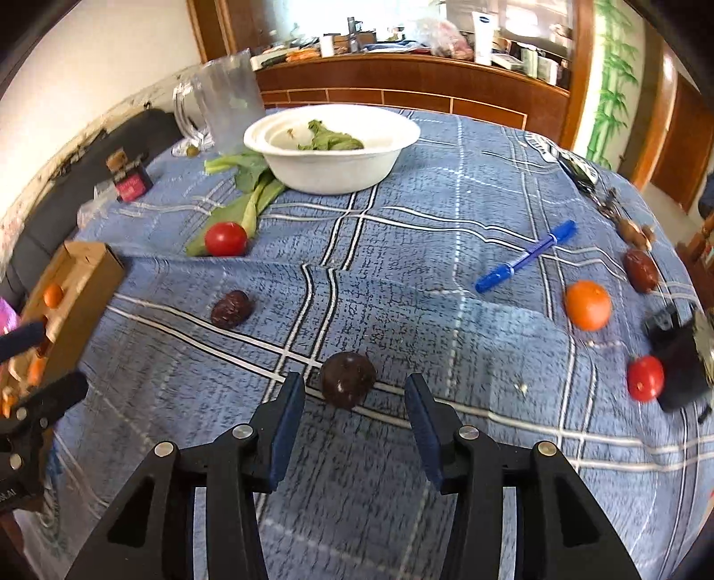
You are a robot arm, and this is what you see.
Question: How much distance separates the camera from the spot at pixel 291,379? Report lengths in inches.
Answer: approximately 4.2 inches

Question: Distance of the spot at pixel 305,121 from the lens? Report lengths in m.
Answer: approximately 0.235 metres

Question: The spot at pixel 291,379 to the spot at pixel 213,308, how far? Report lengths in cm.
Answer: approximately 8.1 centimetres

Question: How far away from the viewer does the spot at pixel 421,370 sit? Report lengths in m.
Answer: approximately 0.131 metres

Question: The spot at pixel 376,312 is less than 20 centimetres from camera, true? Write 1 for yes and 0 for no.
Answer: 1

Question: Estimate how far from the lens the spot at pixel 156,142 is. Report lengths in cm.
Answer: approximately 81.0 centimetres

